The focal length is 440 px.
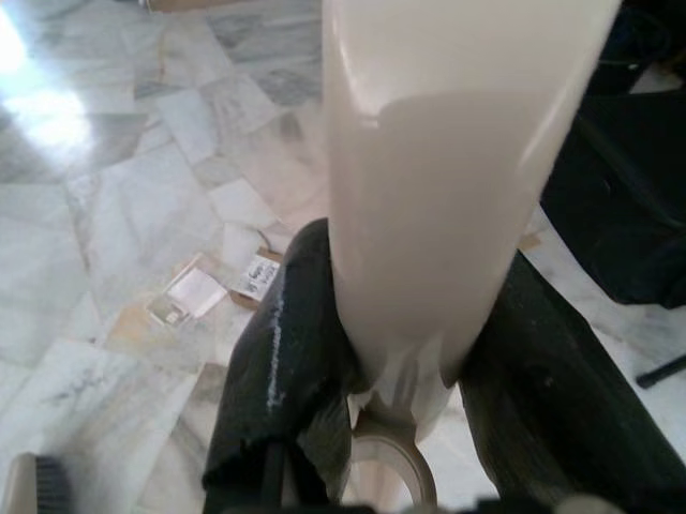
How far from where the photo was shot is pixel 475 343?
0.214 ft

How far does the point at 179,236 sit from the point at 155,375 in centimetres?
33.7

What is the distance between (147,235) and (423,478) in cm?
105.7

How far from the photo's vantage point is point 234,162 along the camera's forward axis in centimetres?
116.9

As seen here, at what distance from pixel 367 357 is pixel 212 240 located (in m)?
0.991

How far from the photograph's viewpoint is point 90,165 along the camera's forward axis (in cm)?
118.3

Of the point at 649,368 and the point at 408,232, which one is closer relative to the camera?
the point at 408,232

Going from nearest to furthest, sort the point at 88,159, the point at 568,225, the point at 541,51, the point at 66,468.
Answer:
the point at 541,51, the point at 66,468, the point at 568,225, the point at 88,159

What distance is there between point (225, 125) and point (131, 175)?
298 millimetres

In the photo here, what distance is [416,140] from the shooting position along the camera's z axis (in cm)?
6.7

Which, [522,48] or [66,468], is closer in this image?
[522,48]

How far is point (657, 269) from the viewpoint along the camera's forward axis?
2.654 feet

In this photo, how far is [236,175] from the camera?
1136mm

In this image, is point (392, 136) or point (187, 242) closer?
point (392, 136)

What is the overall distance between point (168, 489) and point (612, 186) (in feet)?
3.149

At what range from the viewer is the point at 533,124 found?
0.064 metres

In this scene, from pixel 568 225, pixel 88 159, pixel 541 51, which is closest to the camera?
pixel 541 51

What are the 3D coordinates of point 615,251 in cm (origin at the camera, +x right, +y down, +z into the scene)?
(53.7, -0.2, 85.3)

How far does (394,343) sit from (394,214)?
21 millimetres

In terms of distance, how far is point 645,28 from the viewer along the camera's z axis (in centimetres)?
96.1

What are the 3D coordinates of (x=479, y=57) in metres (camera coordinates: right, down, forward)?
(0.019, -0.028, 0.062)

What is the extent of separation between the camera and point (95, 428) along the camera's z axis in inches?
30.17

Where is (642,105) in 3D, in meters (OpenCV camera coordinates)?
(0.612, -0.301, 0.885)
